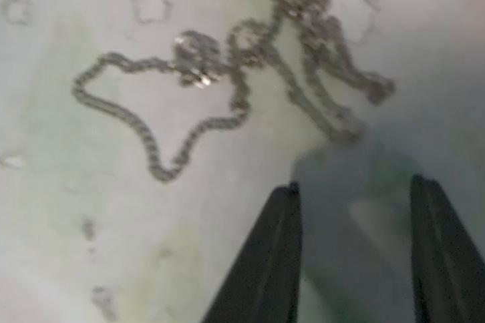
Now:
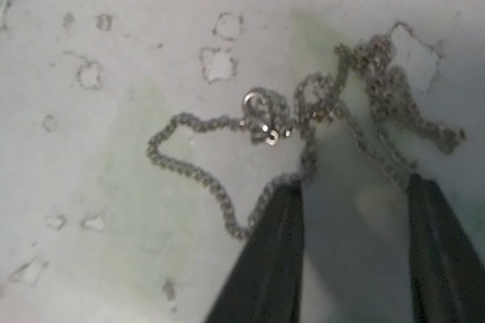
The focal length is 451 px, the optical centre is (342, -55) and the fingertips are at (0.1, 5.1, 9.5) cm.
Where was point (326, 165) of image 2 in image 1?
[255, 111]
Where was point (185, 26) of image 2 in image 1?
out of view
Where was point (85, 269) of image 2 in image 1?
[2, 207]
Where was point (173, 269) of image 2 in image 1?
[93, 210]
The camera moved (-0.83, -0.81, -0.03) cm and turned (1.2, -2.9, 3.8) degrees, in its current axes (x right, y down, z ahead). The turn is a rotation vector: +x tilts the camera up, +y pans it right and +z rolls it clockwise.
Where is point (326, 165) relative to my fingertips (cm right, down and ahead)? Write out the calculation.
Match in image 1: (255, 111)
Lens distortion: small, but non-square pixels can throw off triangulation
Depth ~ 9.9 cm
Right of the camera ~ -0.4 cm
Down from the camera ~ 4.5 cm
Offset = (right, down, depth) - fingertips = (-0.4, 4.5, 9.9) - (0.1, 5.1, 9.5) = (-0.5, -0.6, 0.4) cm
Between the fingers? maybe
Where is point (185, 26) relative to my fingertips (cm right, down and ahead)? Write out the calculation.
Match in image 1: out of view, so can't triangulate
Depth ~ 10.5 cm
Right of the camera = (x - centre x) * depth / focal length = (185 - 342) * 10.5 / 451 = -3.7 cm
Down from the camera = (y - centre y) * depth / focal length = (26 - (-55)) * 10.5 / 451 = 1.9 cm
Offset = (right, down, depth) - fingertips = (-3.7, 1.9, 10.5) - (0.1, 5.1, 9.5) = (-3.8, -3.2, 1.0) cm
Between the fingers? no
